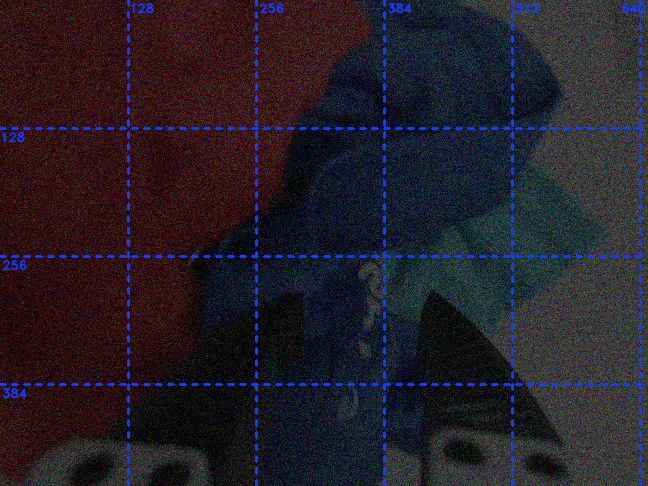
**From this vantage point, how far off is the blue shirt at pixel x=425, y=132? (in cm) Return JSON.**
{"estimate_cm": 12}

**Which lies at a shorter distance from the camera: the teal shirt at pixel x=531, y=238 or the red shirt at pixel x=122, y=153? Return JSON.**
{"estimate": "red shirt"}

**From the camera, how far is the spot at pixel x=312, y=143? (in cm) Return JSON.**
{"estimate_cm": 12}

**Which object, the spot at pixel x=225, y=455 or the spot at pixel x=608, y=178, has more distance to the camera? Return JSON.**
{"estimate": "spot at pixel x=608, y=178"}

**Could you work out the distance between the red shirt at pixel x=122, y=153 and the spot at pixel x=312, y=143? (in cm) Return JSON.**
{"estimate_cm": 5}

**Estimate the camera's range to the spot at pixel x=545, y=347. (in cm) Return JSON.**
{"estimate_cm": 19}

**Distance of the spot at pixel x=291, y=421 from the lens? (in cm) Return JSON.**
{"estimate_cm": 14}

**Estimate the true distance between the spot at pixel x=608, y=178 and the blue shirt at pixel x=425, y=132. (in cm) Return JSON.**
{"estimate_cm": 10}

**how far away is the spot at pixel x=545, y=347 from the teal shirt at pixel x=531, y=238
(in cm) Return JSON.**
{"estimate_cm": 5}

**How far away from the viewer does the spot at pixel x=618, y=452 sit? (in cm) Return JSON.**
{"estimate_cm": 20}

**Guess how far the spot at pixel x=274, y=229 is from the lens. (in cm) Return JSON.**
{"estimate_cm": 12}

